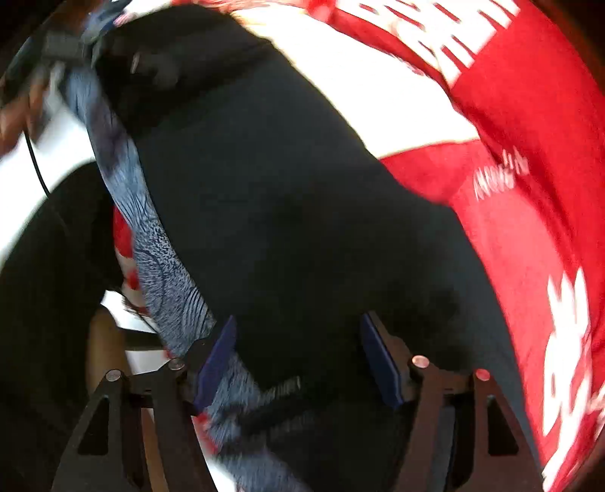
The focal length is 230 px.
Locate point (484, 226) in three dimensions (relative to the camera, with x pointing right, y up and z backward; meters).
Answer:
(0.192, 0.031, -0.178)

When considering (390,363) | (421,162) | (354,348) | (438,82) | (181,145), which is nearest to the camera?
(390,363)

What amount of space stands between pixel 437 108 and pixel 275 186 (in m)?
0.283

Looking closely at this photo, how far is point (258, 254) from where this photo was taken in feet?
0.417

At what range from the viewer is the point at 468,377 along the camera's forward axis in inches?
2.39

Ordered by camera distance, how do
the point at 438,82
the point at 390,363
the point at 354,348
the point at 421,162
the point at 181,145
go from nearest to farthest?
the point at 390,363, the point at 354,348, the point at 181,145, the point at 421,162, the point at 438,82

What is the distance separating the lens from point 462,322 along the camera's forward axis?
106 millimetres

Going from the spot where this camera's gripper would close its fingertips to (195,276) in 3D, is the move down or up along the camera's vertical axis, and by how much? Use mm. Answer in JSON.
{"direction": "up", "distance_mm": 25}

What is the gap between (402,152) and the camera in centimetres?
18.6

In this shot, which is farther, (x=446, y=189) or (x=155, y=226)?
(x=446, y=189)

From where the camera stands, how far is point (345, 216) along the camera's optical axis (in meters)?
0.133

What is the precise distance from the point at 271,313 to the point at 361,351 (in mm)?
51

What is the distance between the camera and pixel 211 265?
0.126 meters

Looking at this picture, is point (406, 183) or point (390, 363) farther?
point (406, 183)

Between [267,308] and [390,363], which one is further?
[267,308]

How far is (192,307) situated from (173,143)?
11.9cm

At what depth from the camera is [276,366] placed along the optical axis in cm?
11.0

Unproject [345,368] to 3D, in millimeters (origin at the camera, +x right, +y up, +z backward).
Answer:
(25, -56, -105)

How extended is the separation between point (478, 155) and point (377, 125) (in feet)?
0.608

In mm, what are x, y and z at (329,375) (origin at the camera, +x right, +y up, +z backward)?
(17, -60, -105)

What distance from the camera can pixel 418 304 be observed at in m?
0.113

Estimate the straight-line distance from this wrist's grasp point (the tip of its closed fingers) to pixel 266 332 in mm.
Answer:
22

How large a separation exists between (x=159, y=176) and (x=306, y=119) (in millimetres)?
115

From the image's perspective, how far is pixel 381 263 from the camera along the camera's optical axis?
0.123m

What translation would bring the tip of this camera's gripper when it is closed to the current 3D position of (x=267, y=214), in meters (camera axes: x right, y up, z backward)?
(-0.018, 0.061, -0.005)

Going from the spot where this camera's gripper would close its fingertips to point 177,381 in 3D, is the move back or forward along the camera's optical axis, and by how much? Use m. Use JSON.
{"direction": "back", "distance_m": 0.067}

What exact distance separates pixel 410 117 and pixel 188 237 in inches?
10.21
